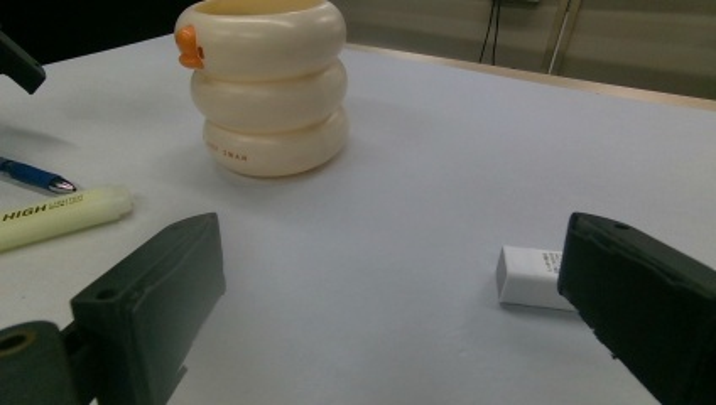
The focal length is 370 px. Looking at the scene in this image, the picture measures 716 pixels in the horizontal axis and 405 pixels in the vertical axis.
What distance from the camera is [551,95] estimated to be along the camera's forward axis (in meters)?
0.355

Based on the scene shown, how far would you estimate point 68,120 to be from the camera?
32.2 cm

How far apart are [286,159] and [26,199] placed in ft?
0.545

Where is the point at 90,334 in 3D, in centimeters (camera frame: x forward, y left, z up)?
(5.4, 4.0, -2.0)

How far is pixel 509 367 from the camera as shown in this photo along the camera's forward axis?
140 millimetres

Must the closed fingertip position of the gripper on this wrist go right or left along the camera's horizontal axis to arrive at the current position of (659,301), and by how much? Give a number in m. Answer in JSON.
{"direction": "right", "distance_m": 0.045}

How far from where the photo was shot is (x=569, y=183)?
0.776 ft

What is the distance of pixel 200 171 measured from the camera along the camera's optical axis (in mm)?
253

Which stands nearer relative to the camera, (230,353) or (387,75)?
(230,353)

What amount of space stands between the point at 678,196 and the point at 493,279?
0.484ft

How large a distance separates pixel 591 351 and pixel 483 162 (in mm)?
143

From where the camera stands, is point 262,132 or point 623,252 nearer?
point 623,252

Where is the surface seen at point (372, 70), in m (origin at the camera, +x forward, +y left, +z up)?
(0.417, -0.017, 0.150)

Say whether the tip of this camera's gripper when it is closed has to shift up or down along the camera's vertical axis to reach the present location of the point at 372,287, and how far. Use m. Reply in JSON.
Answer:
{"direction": "down", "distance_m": 0.034}

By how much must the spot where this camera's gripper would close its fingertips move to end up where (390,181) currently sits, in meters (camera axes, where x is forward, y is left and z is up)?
(0.128, -0.013, 0.020)

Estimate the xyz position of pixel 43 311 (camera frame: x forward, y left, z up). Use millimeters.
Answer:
(164, 141, -49)

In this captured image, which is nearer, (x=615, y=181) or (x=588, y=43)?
(x=615, y=181)

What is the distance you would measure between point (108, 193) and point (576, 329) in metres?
0.248

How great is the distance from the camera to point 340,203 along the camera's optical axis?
222 mm

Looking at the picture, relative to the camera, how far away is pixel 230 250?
0.631ft

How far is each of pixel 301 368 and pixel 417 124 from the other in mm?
222

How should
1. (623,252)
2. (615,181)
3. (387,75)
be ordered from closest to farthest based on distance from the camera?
(623,252) → (615,181) → (387,75)

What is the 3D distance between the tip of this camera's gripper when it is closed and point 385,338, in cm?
6.3

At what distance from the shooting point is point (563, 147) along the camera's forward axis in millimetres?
273

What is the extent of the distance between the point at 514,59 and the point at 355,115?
1.266 metres

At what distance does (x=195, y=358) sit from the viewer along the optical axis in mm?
145

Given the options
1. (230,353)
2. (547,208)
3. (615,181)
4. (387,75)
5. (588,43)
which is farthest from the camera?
(588,43)
